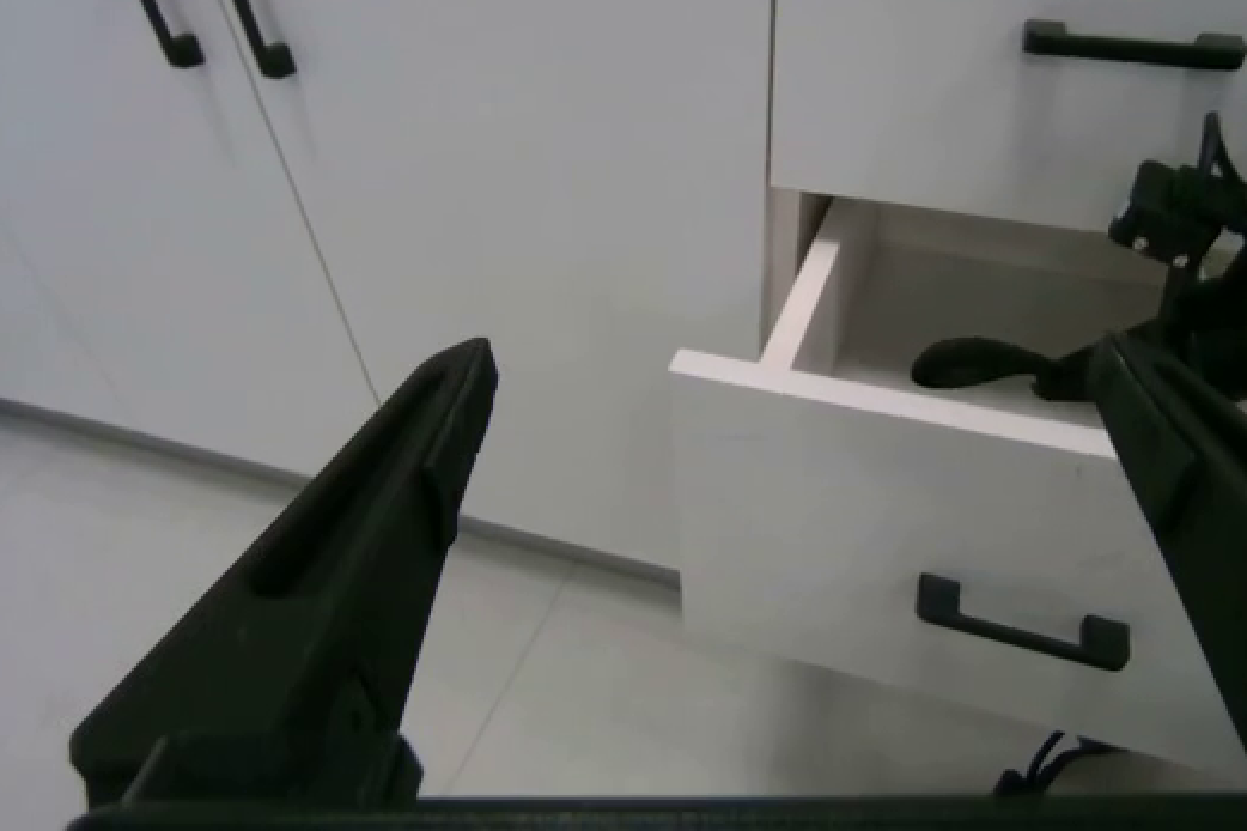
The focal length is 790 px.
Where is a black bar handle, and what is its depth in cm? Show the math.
Pixel: (1214, 53)
Edge pixels: (1023, 37), (1245, 54)
Size in the image = √((1245 - 1023)² + (54 - 37)²) = 223 px
Actual size ≈ 10.2 cm
Distance from the camera = focal length × actual size / size in the image = 790 × 10.2 / 223 = 36.1 cm
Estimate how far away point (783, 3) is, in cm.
42.6
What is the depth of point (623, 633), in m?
0.815
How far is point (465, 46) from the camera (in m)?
0.492
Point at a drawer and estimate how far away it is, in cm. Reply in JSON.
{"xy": [865, 482], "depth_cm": 37.3}
